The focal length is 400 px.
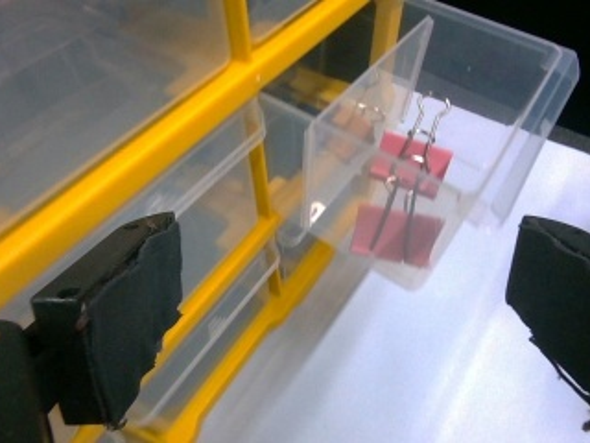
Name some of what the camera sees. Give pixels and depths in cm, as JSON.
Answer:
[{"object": "drawer", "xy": [472, 120], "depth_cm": 23.5}]

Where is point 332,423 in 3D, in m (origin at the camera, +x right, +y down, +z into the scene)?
(0.026, 0.138, 0.271)

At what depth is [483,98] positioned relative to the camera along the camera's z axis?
0.223 metres

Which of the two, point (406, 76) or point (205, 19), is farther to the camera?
point (406, 76)

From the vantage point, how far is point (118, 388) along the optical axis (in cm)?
7.2

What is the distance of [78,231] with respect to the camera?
0.118m

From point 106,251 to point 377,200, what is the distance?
0.117 metres

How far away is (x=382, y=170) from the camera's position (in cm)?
15.7

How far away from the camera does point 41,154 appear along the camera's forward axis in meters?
0.107

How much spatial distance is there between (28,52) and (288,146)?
10.1 cm

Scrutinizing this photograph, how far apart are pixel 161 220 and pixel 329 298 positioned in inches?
9.78

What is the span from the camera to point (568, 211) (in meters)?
0.377

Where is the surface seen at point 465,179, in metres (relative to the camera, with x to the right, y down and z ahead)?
(0.106, -0.026, 0.244)

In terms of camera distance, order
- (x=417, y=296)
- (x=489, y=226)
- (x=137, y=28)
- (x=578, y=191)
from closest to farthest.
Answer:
(x=137, y=28)
(x=489, y=226)
(x=417, y=296)
(x=578, y=191)

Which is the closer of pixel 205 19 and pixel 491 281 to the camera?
pixel 205 19

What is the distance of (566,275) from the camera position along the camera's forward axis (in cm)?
7.5

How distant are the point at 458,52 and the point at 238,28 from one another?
135mm

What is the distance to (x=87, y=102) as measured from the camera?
0.364 ft
